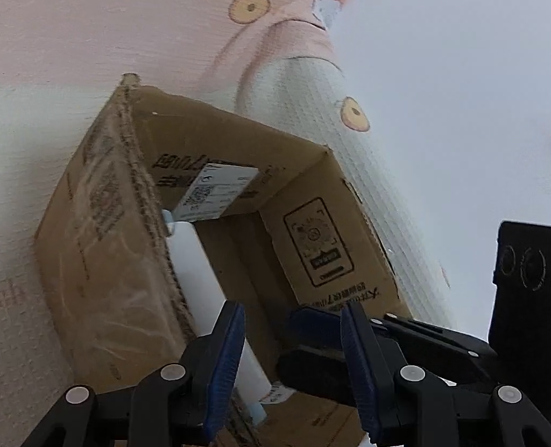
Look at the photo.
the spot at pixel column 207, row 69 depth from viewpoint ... 0.482 m
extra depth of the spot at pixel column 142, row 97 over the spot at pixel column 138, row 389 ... 0.096 m
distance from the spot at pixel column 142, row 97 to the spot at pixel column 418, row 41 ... 0.504 m
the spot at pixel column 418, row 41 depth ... 0.470 m
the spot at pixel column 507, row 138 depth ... 0.426 m
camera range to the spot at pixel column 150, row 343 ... 0.134 m
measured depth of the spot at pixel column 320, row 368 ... 0.115 m
